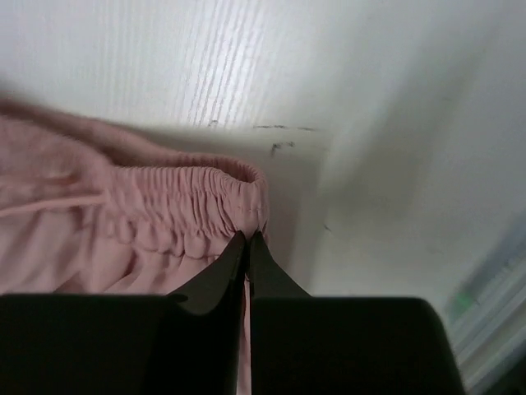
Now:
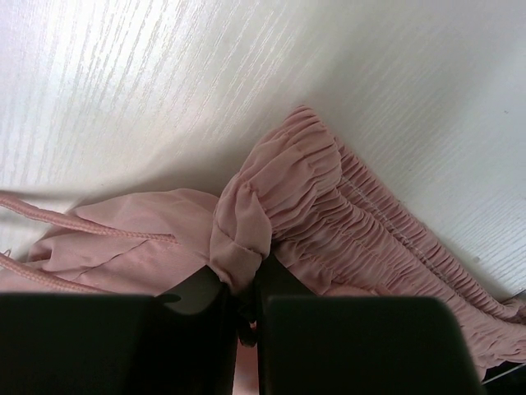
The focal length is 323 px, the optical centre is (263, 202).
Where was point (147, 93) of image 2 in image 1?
[108, 85]
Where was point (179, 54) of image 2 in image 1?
[118, 53]
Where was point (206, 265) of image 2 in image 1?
on the gripper
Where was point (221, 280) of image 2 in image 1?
on the gripper
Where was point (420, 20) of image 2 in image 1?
out of view
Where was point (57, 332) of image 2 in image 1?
on the gripper
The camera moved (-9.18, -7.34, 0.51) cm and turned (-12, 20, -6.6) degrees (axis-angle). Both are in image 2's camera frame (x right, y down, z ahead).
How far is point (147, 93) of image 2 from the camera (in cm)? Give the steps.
Match in image 1: (108, 85)
Lens distortion: small
Without the rotation = (108, 85) rotated by (12, -20, 6.6) degrees = (-78, -87)
Disparity in x = -78 - 147 = -225 px
Pixels from centre = -78 - 263 = -341 px
Depth = (focal length × move right - pixels from centre × move ahead) / disparity = (323 × (-9.18) - (-341) × 0.51) / (-225) = (-2965.14 - (-173.91)) / (-225) = -2791.23 / (-225) = 12.4 cm
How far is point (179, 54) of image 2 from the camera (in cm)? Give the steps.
Match in image 1: (118, 53)
Lens distortion: small
Without the rotation = (118, 53) rotated by (12, -20, 6.6) degrees = (-61, -135)
Disparity in x = -61 - 179 = -240 px
Pixels from centre = -61 - 263 = -324 px
Depth = (focal length × move right - pixels from centre × move ahead) / disparity = (323 × (-9.18) - (-324) × 0.51) / (-240) = (-2965.14 - (-165.24)) / (-240) = -2799.9 / (-240) = 11.7 cm
